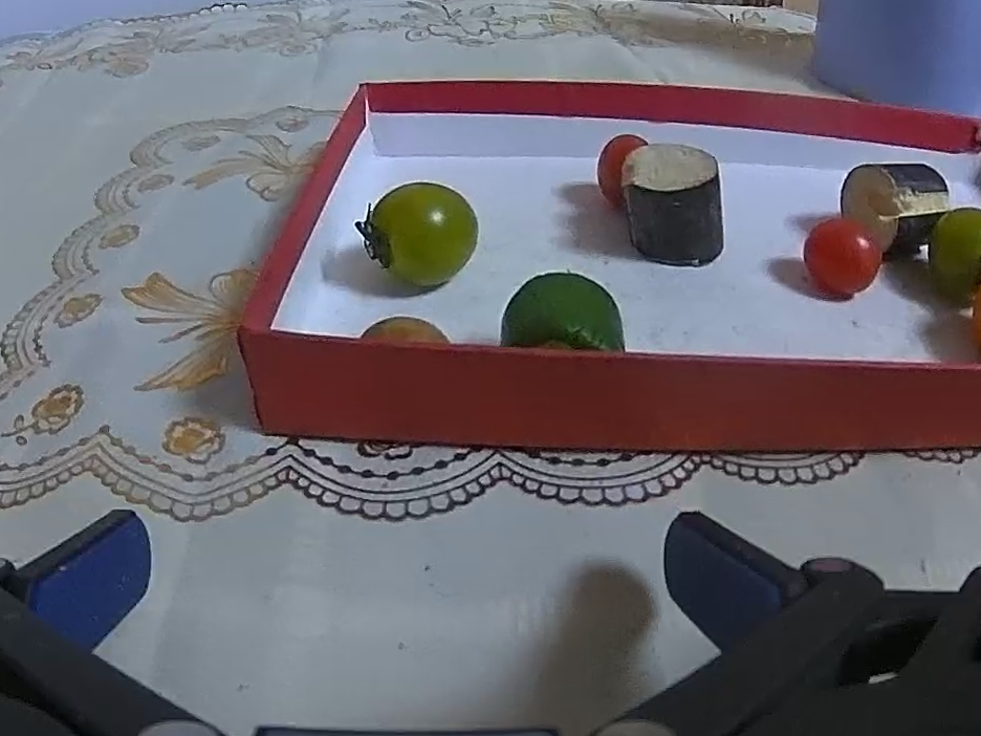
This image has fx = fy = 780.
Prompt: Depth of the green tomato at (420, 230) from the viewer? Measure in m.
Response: About 0.236 meters

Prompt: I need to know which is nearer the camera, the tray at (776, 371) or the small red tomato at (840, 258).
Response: The tray

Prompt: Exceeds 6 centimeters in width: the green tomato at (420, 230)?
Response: No

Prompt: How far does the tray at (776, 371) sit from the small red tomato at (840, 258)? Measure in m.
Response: About 0.092 meters

